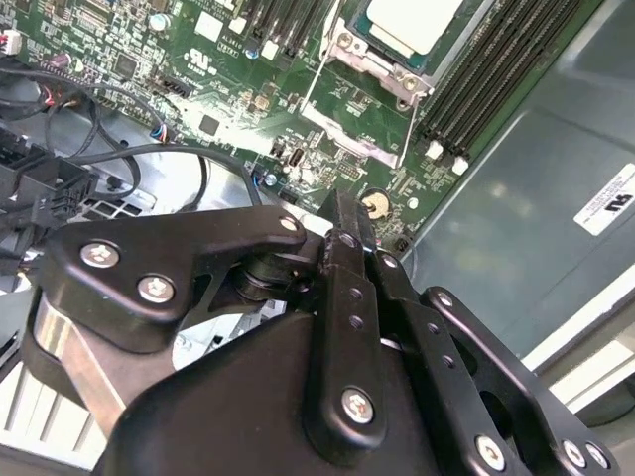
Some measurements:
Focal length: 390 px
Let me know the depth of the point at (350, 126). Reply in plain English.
The point at (350, 126) has a depth from the camera of 25.6 cm.

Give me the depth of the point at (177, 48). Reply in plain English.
Measured from the camera, the point at (177, 48) is 23.4 cm away.

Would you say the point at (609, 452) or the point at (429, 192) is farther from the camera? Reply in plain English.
Out of the point at (609, 452) and the point at (429, 192), the one further from the camera is the point at (429, 192).

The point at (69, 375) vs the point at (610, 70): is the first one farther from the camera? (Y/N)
N.

